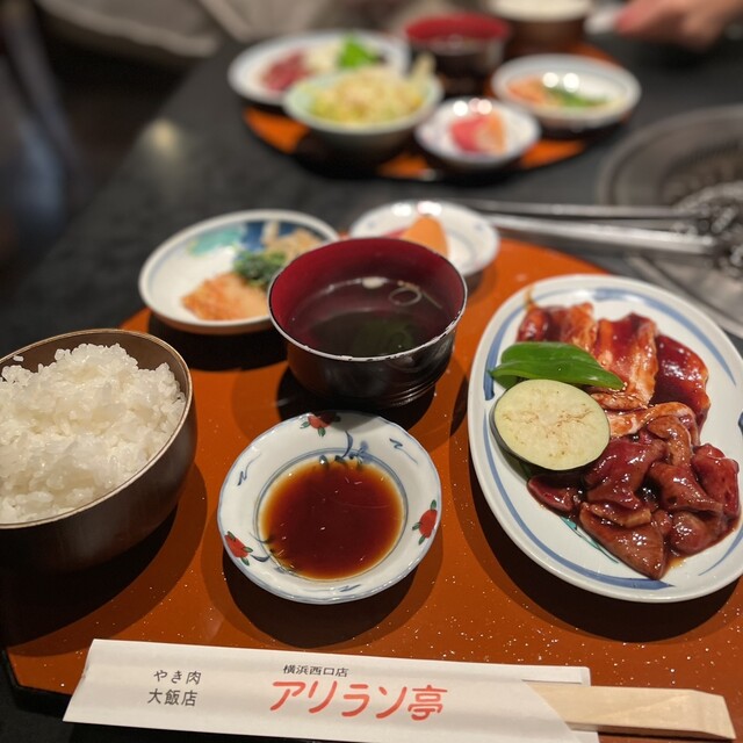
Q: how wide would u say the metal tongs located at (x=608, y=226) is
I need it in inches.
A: Maybe 1.3 in.
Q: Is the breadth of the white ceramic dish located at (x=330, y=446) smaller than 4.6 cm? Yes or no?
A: No
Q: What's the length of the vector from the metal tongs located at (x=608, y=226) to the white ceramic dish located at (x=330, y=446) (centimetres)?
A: ~31.4 cm
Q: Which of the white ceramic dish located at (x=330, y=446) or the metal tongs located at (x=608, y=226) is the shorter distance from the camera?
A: The nearer one is the white ceramic dish.
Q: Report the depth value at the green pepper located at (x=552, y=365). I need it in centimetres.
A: 53.0 cm or so.
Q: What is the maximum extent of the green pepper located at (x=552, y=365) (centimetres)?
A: 6.6 cm, roughly.
